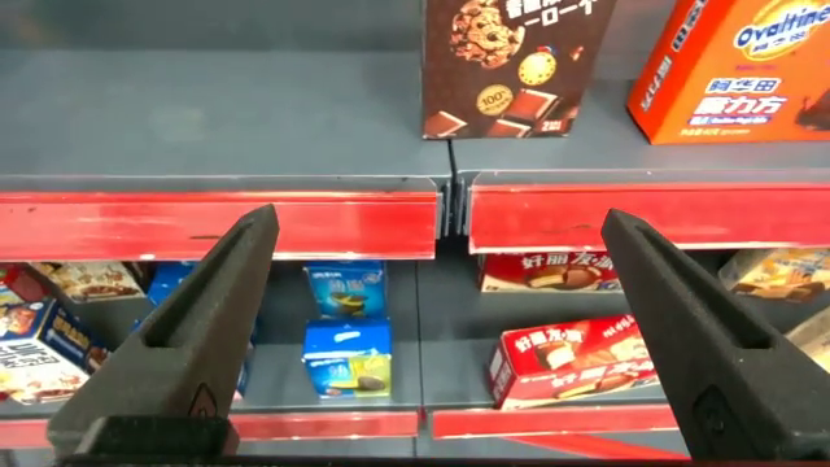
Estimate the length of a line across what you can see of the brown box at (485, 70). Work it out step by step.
Actual span ≈ 9.0 cm
Edge pixels: (422, 70), (592, 70)
Span in the image = 592 - 422 = 170 px
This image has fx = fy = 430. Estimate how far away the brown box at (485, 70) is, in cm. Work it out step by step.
Depth = focal length × actual span / span in the image = 430 × 9.0 / 170 = 22.8 cm
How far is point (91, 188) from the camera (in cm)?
22.9
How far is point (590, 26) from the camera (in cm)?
20.6
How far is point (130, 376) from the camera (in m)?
0.07
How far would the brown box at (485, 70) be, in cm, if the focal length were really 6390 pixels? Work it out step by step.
Depth = focal length × actual span / span in the image = 6390 × 9.0 / 170 = 338.3 cm
